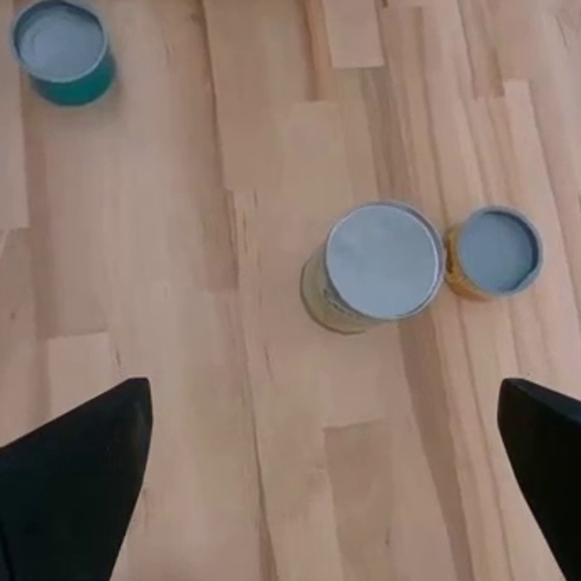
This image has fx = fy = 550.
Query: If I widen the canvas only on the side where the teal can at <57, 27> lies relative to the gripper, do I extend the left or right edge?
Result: left
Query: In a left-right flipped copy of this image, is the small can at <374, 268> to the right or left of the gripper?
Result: left
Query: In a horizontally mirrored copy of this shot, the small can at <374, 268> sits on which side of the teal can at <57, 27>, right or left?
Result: left
